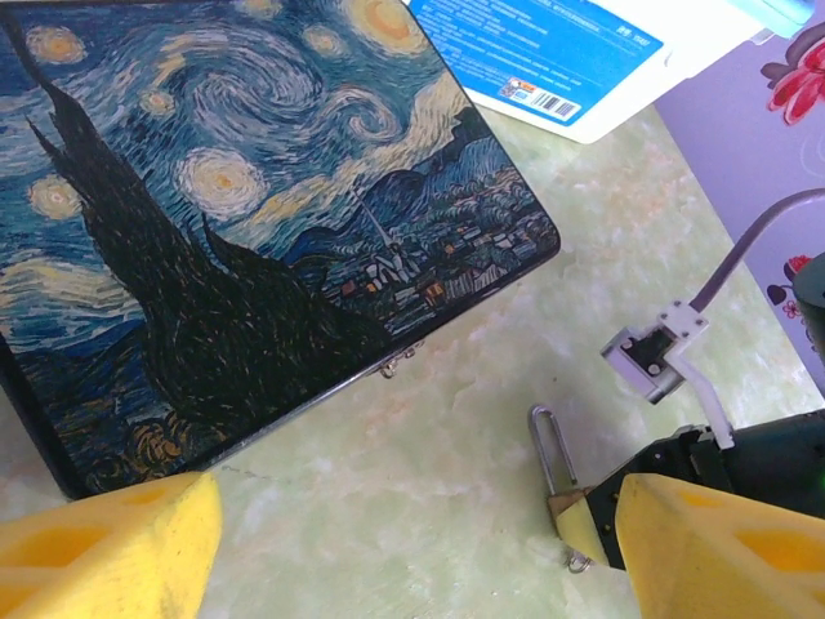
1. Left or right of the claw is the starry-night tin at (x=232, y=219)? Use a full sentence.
Measured against the claw, the starry-night tin at (x=232, y=219) lies left.
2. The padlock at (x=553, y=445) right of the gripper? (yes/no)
Yes
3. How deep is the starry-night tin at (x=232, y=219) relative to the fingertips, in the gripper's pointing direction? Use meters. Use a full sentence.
The gripper's remaining advance to be level with the starry-night tin at (x=232, y=219) is 0.110 meters.
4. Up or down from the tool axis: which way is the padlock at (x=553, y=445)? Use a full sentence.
In gripper coordinates, the vertical direction toward the padlock at (x=553, y=445) is down.
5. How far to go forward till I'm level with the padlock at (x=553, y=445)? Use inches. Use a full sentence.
The forward offset of the padlock at (x=553, y=445) from the gripper's fingertips along the tool axis is 7.0 inches.
